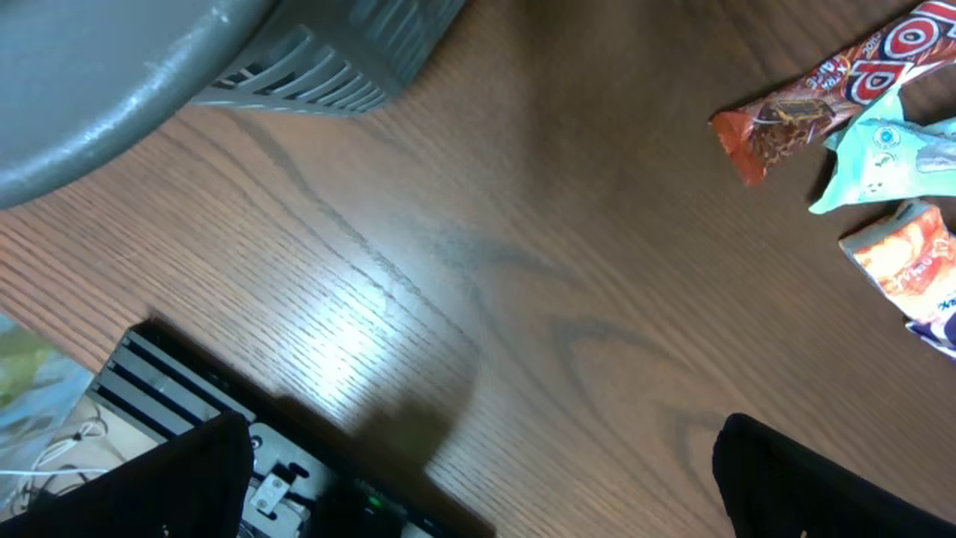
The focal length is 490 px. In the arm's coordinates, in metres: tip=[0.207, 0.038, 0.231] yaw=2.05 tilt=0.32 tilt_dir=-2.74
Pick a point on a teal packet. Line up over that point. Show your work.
Teal packet: pixel (894, 154)
Going straight down, the gripper lands at: (470, 271)
Gap right in the picture ≈ 0.249 m
Gap up in the picture ≈ 0.079 m
Picture right, in the arm's axes = (cos(yaw), sin(yaw)) = (cos(2.05), sin(2.05)) = (-0.461, 0.887)
Picture up, in the arm's axes = (-sin(yaw), cos(yaw)) = (-0.887, -0.461)
Move = gap right × picture right + gap up × picture up = 0.249 × (-0.461, 0.887) + 0.079 × (-0.887, -0.461) = (-0.185, 0.184) m
Goal = tip + move = (0.207, 0.038) + (-0.185, 0.184) = (0.022, 0.222) m
Distance to move = √((-0.185)² + 0.184²) = 0.261 m
Lined up before moving (within 0.02 m)? 0.261 ≥ 0.02, so no
